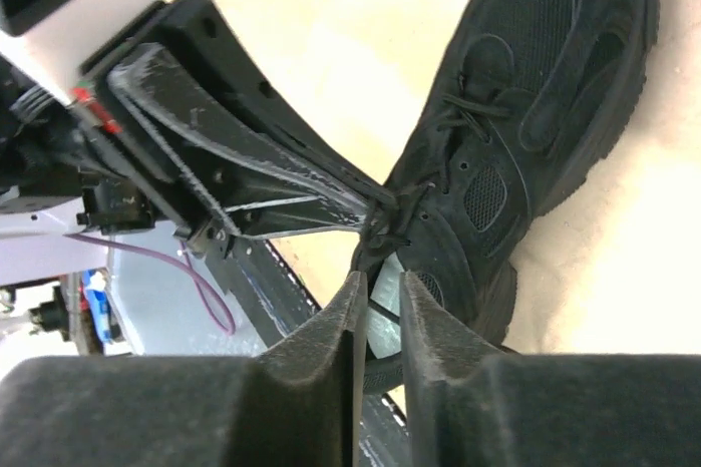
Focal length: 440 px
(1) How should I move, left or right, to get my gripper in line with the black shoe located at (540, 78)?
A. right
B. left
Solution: A.
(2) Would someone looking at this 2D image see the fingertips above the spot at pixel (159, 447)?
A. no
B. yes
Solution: B.
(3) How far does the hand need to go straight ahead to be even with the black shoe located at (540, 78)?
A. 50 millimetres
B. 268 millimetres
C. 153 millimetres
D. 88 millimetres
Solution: D.
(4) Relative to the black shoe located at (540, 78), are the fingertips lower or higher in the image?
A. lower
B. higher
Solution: A.
